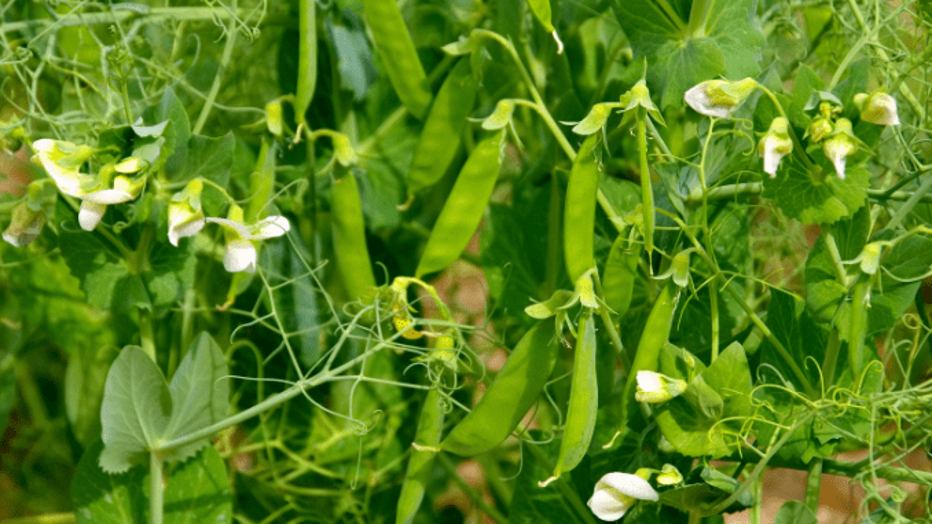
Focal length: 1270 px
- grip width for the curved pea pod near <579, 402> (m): 0.012
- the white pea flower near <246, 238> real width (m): 0.027
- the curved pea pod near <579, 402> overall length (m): 0.063
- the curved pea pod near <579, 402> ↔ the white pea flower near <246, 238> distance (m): 0.150
